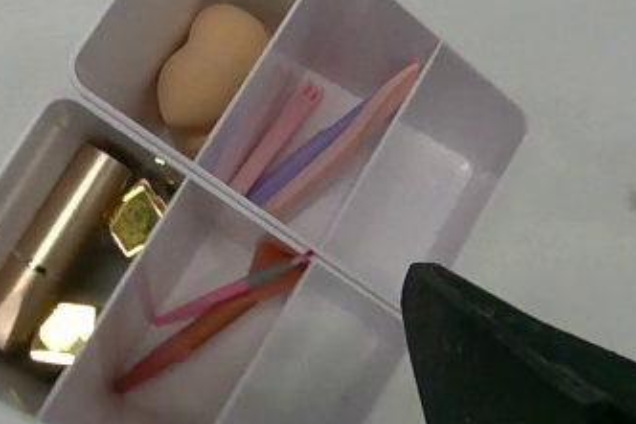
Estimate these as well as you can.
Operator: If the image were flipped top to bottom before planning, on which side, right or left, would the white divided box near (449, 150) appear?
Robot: right
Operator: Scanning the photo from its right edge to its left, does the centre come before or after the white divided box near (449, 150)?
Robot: after
